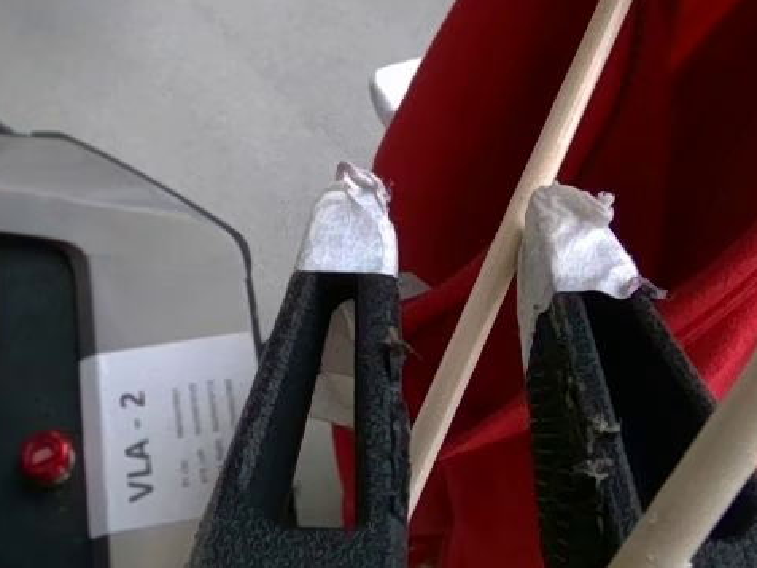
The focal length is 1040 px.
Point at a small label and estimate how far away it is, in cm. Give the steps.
Location: (164, 392)
Opposite edges: (165, 343), (178, 521)
Size in the image = √((178 - 165)² + (521 - 343)²) = 178 px
True size ≈ 10.0 cm
Depth = focal length · true size / size in the image = 1040 · 10.0 / 178 = 58.4 cm
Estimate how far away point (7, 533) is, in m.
0.55
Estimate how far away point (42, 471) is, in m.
0.56
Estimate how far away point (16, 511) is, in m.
0.56
